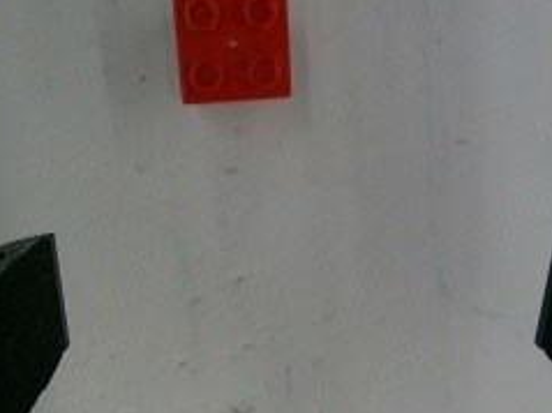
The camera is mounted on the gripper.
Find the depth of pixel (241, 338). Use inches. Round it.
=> about 8 inches
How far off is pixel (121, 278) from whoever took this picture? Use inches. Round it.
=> about 8 inches
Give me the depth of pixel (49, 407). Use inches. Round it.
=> about 8 inches
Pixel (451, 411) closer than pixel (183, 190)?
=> no
